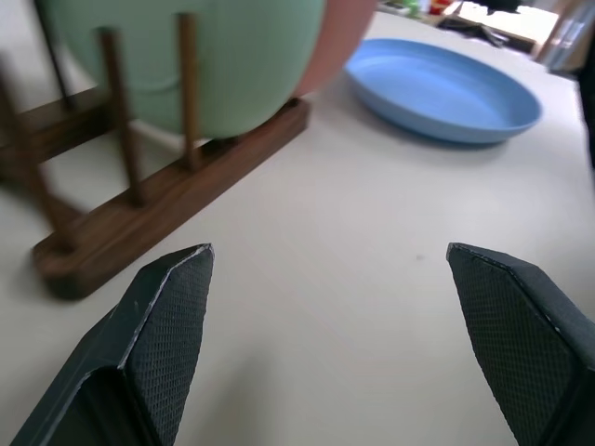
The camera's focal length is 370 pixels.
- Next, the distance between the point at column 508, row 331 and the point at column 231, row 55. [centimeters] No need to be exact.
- 15 centimeters
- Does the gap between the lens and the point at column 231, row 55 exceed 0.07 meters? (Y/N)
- Y
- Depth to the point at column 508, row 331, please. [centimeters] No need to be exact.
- 7 centimeters
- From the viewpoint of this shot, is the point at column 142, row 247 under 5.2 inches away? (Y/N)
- N
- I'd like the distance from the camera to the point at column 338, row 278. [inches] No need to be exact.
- 7 inches
